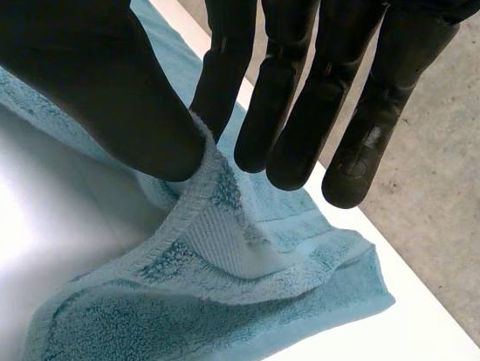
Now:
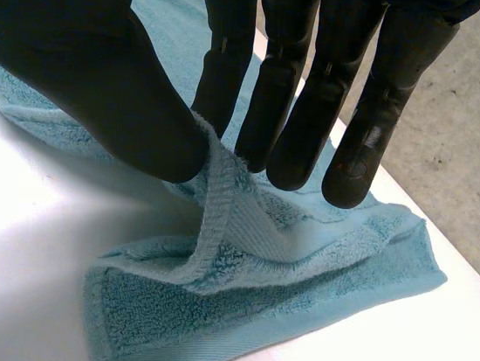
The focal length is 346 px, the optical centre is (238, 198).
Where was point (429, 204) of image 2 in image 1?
[386, 225]
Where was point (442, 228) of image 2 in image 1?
[398, 248]
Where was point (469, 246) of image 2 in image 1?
[422, 266]
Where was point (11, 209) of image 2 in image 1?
out of view
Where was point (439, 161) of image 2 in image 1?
[394, 184]
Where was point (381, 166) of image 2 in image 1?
hidden
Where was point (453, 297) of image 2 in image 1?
[402, 318]
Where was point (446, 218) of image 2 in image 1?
[401, 238]
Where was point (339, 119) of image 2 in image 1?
hidden
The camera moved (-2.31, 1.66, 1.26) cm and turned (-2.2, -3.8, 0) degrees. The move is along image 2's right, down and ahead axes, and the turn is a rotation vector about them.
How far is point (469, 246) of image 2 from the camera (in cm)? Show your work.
In image 1: (422, 266)
Lens distortion: small
Without the rotation = (422, 266) rotated by (2.2, 3.8, 0) degrees = (451, 255)
Shift in x = 451 - 469 = -18 px
Pixels from centre = 451 - 238 = 213 px
Depth = (focal length * move right - pixels from centre * move ahead) / shift = (346 * (-2.31) - 213 * 1.26) / (-18) = (-799.26 - 268.38) / (-18) = -1067.64 / (-18) = 59.3 cm
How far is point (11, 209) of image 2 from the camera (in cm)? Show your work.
In image 1: out of view, so can't triangulate
Estimated depth: about 14.7 cm
